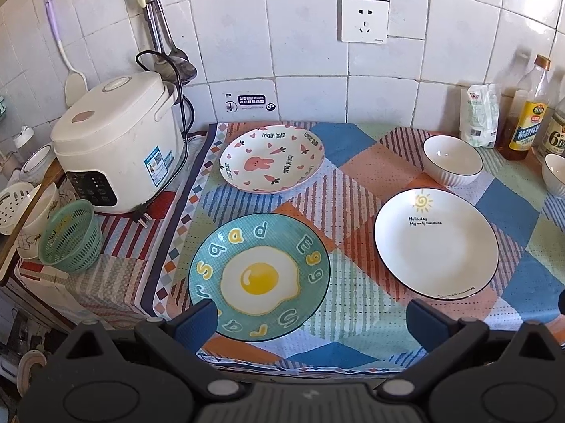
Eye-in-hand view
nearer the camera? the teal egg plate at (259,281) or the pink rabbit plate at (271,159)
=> The teal egg plate
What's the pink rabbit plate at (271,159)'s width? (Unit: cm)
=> 20.0 cm
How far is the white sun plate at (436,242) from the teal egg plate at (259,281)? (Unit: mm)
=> 276 mm
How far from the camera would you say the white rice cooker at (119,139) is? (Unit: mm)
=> 397 mm
